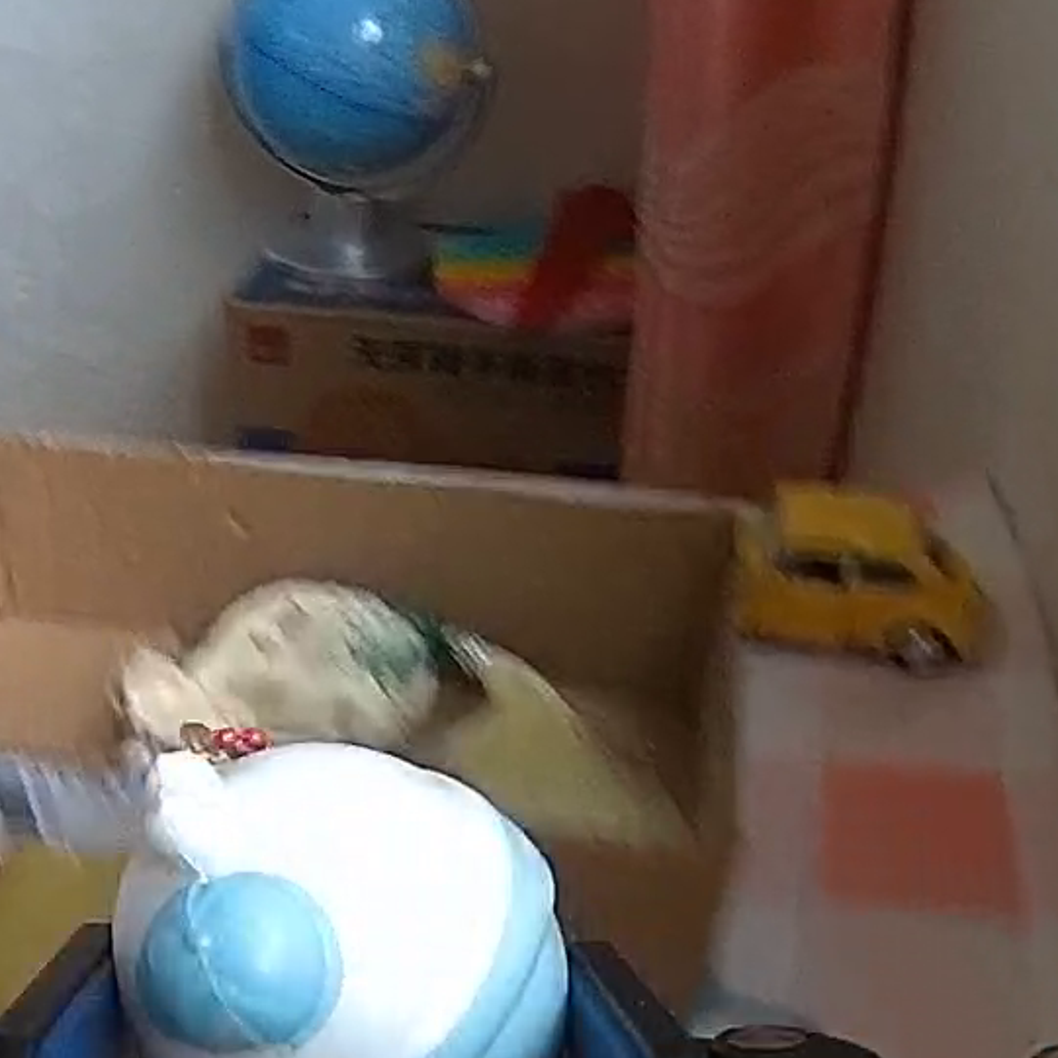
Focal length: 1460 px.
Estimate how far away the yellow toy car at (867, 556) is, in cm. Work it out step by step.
Actual span ≈ 5.3 cm
Endpoints: (849, 658), (879, 494)
Apparent span = √((879 − 849)² + (658 − 494)²) = 167 px
Depth = focal length × actual span ÷ apparent span = 1460 × 5.3 ÷ 167 = 46.3 cm
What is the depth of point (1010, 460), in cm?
52.6
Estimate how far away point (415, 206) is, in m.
1.283
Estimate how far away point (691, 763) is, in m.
0.382
